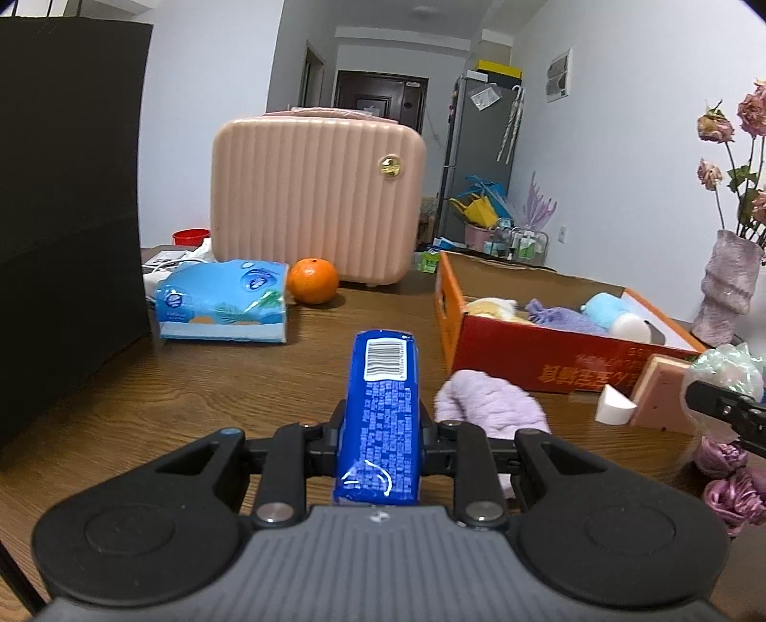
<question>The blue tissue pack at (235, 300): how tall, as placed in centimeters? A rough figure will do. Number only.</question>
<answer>6</answer>
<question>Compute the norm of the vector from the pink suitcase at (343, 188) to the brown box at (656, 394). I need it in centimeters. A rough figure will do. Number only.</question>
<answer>44</answer>
